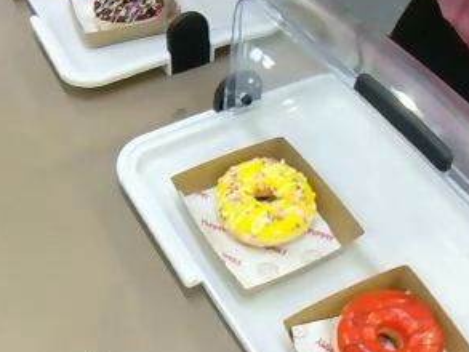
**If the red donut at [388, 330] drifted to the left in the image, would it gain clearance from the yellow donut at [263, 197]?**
no

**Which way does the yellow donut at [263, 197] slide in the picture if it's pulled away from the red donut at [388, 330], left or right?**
left

